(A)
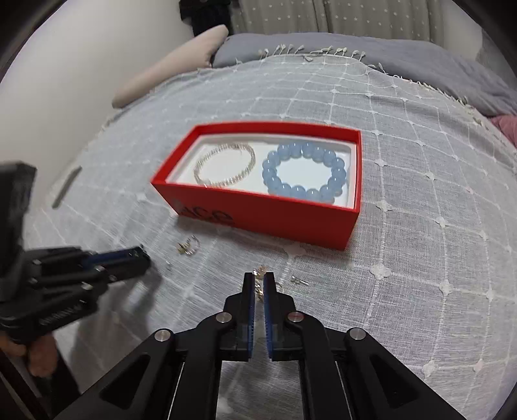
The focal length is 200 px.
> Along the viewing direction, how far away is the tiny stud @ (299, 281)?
14.8 cm
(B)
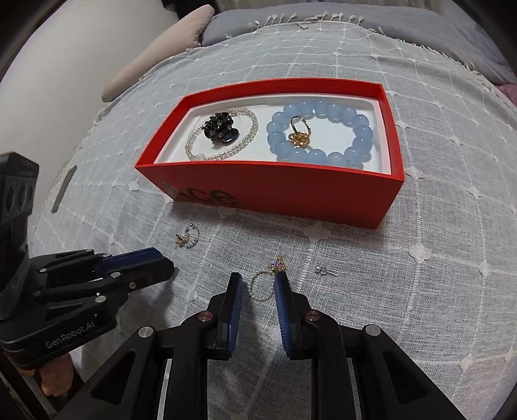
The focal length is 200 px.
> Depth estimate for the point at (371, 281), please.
10.5 cm
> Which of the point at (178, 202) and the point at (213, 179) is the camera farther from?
the point at (178, 202)
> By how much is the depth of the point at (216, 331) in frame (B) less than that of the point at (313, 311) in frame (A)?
6.0 cm
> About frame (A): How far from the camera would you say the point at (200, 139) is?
20.8 cm
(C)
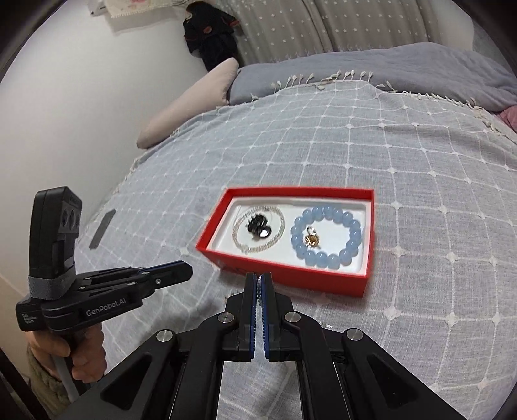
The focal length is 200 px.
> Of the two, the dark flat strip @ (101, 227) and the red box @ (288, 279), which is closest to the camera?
the red box
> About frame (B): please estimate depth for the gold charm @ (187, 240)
15.6 cm
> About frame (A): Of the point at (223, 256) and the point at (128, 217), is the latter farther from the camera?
yes
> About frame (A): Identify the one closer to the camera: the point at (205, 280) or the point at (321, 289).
the point at (321, 289)
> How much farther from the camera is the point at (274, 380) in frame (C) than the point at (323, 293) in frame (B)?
3.8 cm
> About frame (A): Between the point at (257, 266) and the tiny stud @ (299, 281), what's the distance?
3.7 cm
